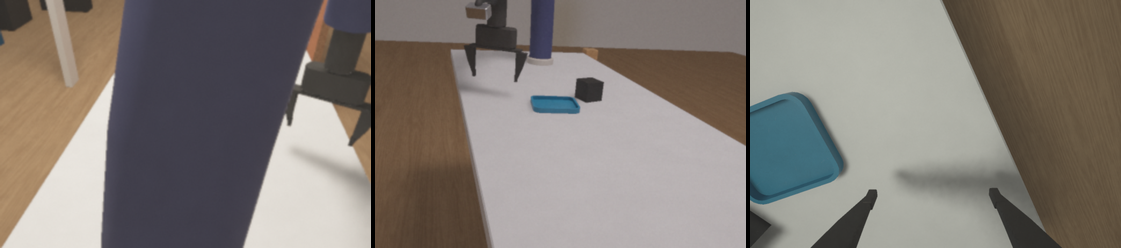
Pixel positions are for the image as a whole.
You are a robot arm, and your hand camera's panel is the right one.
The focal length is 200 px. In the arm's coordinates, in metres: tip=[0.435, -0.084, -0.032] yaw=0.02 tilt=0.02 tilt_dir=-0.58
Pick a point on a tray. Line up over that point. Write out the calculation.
Tray: at (776, 148)
Where the gripper would land: (931, 168)
Gap right in the image ≈ -0.152 m
Gap up in the image ≈ 0.027 m
Image right, in the arm's axes = (cos(yaw), sin(yaw)) = (cos(0.02), sin(0.02)) = (1.000, 0.020)
Image up, in the arm's axes = (-sin(yaw), cos(yaw)) = (-0.020, 1.000)
Move = gap right * image right + gap up * image up = -0.152 * (1.000, 0.020) + 0.027 * (-0.020, 1.000) = (-0.153, 0.024) m
New position = tip + move = (0.435, -0.084) + (-0.153, 0.024) = (0.282, -0.060) m
Length of the move = sqrt((-0.153)^2 + 0.024^2) = 0.155 m
Lined up before moving (within 0.02 m)? 0.155 >= 0.02, so no
